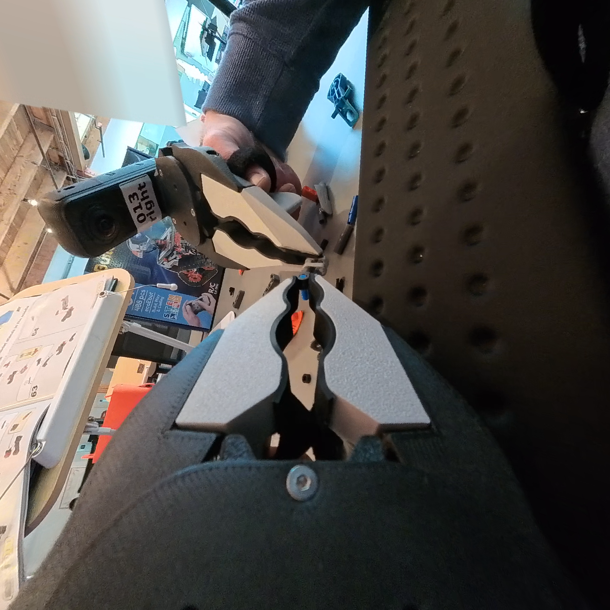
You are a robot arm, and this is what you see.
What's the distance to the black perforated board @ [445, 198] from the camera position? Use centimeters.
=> Roughly 11.7 centimeters.
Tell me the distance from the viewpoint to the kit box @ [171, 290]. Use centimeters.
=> Roughly 49.7 centimeters.
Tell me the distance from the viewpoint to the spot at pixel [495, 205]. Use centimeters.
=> Roughly 9.8 centimeters.
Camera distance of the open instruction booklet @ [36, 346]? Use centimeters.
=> Roughly 33.7 centimeters.
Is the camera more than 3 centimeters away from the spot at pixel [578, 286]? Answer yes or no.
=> Yes.
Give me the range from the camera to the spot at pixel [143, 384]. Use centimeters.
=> Roughly 182.7 centimeters.
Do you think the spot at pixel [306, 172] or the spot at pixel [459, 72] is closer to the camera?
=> The spot at pixel [459, 72].
